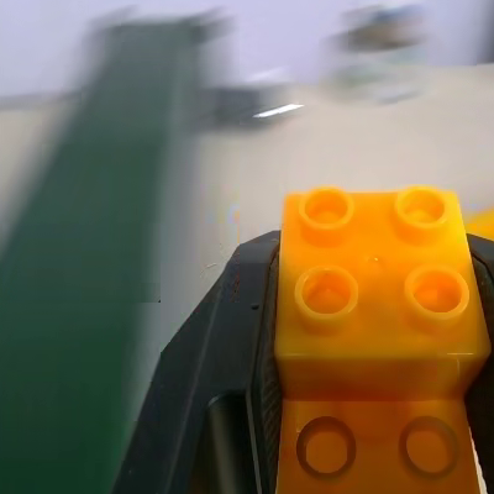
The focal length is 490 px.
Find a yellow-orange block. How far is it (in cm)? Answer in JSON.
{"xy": [380, 315], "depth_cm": 7.4}
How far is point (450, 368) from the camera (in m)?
0.072
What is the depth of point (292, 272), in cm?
8.0
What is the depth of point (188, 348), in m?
0.064
